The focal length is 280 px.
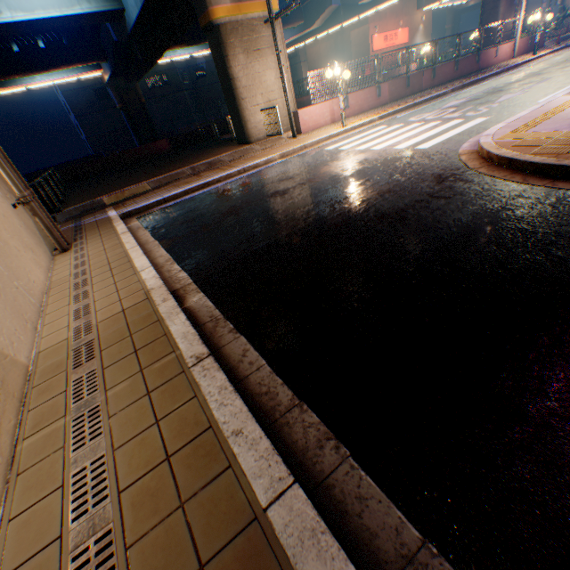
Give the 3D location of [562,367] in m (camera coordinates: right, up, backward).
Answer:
(2.00, -0.59, -2.05)

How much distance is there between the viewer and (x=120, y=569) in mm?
1512

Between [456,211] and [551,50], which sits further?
[551,50]

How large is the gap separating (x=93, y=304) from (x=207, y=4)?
13057mm

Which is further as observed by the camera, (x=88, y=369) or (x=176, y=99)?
(x=176, y=99)

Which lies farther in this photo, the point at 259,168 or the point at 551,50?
the point at 551,50

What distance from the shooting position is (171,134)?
3859 centimetres

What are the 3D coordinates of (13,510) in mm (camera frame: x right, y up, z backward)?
(-1813, -1509, -1905)

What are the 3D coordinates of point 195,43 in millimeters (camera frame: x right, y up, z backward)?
(-8941, 24154, -28469)

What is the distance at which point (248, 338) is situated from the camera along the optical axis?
3.07 meters

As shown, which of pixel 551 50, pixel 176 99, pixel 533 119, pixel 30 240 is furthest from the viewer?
pixel 176 99

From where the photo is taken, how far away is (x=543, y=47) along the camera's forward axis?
22078 millimetres

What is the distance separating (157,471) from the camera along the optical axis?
1.90m

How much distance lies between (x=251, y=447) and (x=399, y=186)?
552 centimetres

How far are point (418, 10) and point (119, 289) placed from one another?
5159 cm

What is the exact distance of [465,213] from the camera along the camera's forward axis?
166 inches

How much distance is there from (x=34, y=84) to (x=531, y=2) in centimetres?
8487

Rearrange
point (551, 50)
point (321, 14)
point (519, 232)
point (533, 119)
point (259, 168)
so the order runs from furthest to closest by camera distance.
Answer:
1. point (321, 14)
2. point (551, 50)
3. point (259, 168)
4. point (533, 119)
5. point (519, 232)

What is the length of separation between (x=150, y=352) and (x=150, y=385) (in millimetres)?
474

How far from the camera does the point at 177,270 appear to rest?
16.0ft

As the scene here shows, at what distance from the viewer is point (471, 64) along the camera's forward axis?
18.2 meters

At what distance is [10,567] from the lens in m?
1.64

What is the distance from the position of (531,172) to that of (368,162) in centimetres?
380
